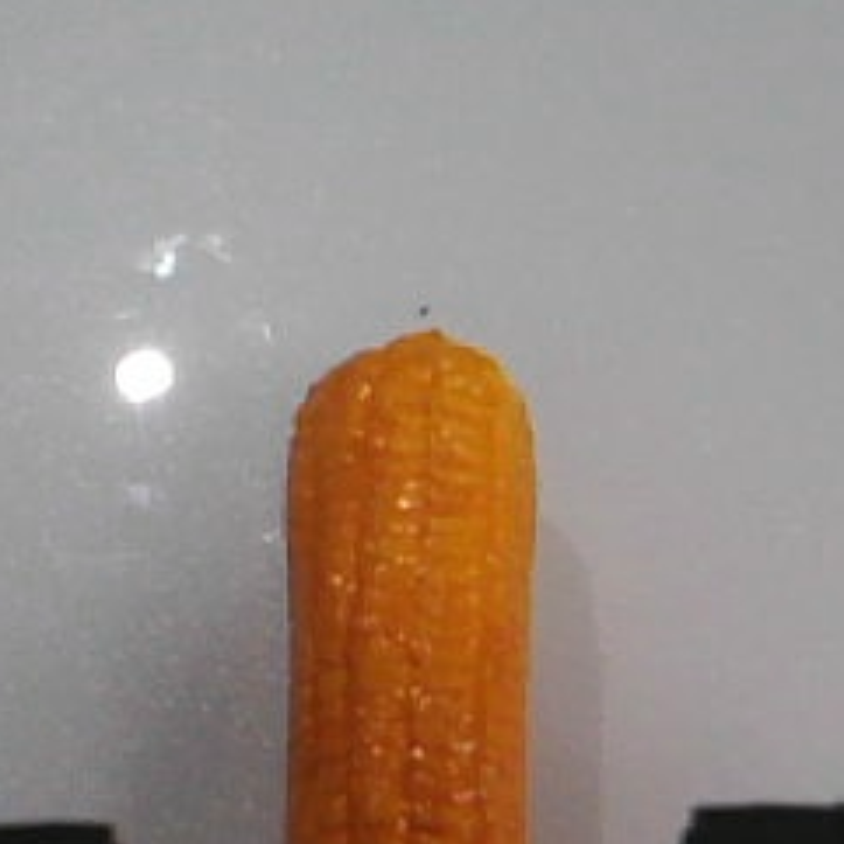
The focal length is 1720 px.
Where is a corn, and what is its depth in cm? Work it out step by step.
Pixel: (411, 453)
Edges: (293, 755), (524, 757)
Size in pixels = √((524 − 293)² + (757 − 755)²) = 231 px
Physical size ≈ 3.7 cm
Depth = focal length × physical size / size in pixels = 1720 × 3.7 / 231 = 27.5 cm
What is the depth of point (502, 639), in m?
0.280
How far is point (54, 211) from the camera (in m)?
0.371
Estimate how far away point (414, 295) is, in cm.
35.4
